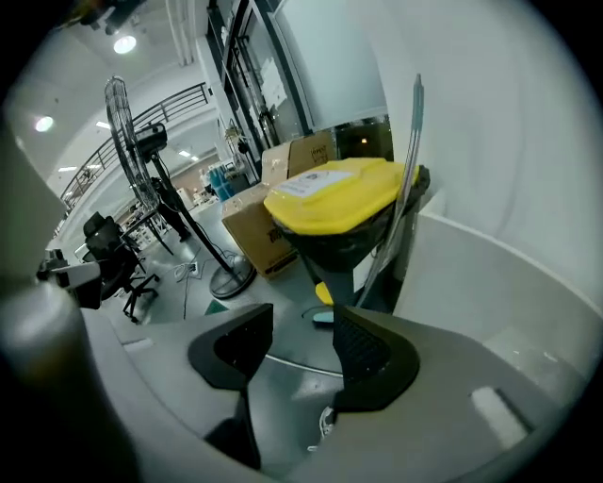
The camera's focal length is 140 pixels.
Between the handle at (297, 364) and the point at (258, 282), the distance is 22.1 in.
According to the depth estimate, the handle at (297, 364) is 18.0 in from the camera.
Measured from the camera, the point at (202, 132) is 124.3 in away.
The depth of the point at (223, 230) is 73.8 in.
